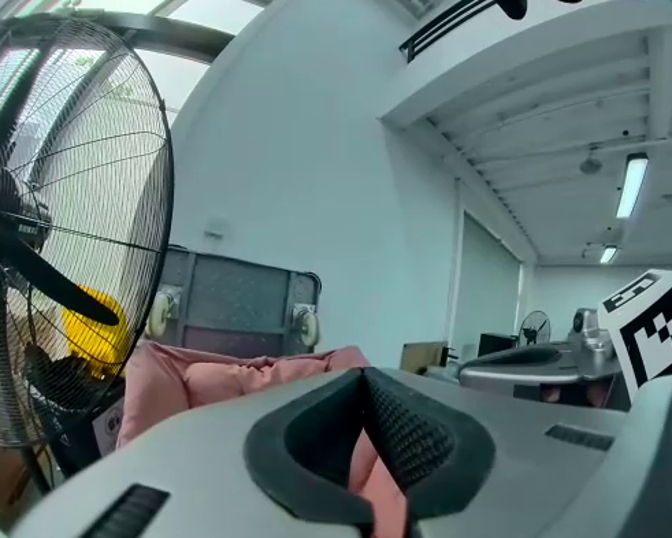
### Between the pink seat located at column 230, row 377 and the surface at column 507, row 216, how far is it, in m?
Around 3.852 metres.

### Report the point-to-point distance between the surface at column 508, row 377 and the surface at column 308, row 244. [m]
Around 1.102 metres.

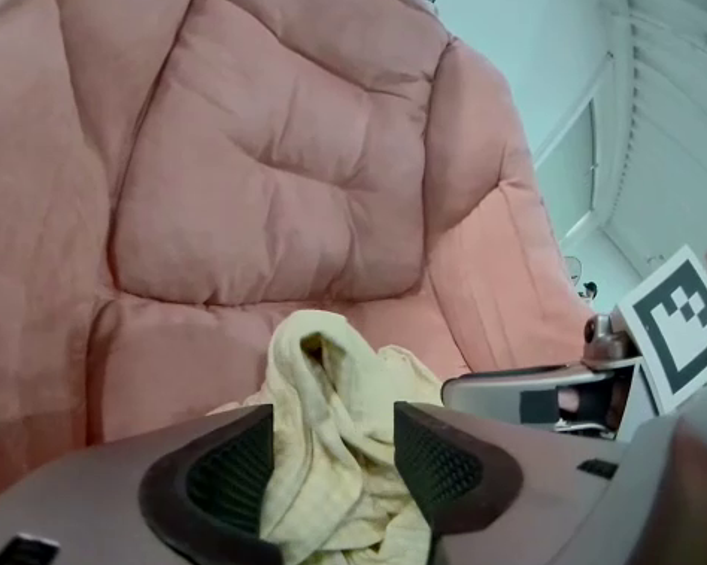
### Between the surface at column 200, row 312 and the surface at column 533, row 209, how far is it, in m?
Around 0.436 metres.

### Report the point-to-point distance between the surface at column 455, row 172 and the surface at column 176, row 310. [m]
Around 0.387 metres.

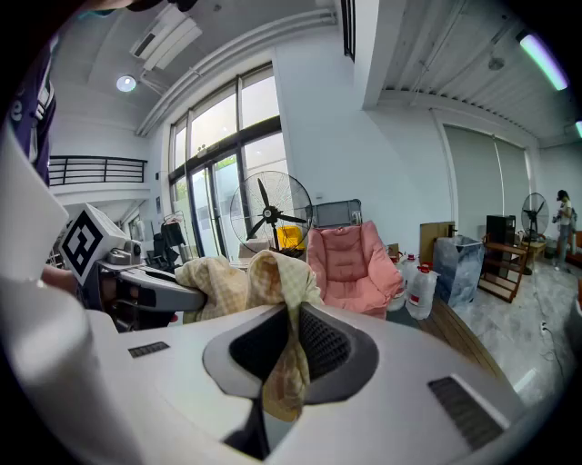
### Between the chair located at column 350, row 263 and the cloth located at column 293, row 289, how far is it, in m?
Around 1.226 metres.

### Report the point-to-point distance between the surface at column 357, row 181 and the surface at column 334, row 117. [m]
Around 1.003 metres.

